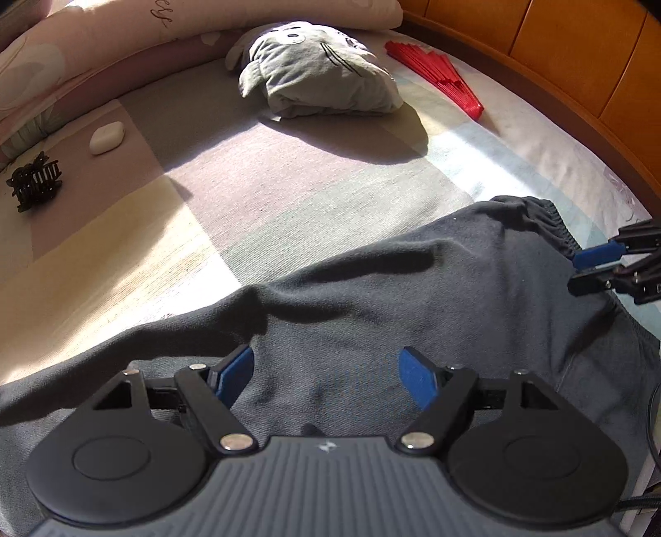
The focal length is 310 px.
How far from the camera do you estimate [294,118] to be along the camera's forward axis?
1.079 ft

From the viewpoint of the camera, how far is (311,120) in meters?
0.328

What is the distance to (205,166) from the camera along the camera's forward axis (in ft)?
0.910

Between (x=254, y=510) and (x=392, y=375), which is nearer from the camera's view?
(x=254, y=510)

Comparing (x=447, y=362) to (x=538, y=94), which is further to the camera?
(x=538, y=94)

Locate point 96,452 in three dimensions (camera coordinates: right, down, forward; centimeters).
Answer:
(-4.9, 3.6, 4.3)

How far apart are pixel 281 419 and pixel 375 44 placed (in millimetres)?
706

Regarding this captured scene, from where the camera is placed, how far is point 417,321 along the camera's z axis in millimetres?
213

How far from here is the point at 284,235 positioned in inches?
9.54

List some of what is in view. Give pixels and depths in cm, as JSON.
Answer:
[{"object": "grey cartoon-faced cushion", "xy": [318, 74], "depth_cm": 27.6}, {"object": "small white case", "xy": [106, 137], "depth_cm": 28.1}]

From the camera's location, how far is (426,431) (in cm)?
6.2

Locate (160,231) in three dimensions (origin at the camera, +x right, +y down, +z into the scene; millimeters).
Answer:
(-142, -41, 233)

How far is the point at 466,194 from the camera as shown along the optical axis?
0.975 ft

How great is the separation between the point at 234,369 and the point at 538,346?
231mm

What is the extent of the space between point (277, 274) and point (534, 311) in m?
0.219

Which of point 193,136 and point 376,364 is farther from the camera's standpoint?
point 193,136

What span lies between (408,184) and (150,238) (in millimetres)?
247

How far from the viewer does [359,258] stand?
226 mm
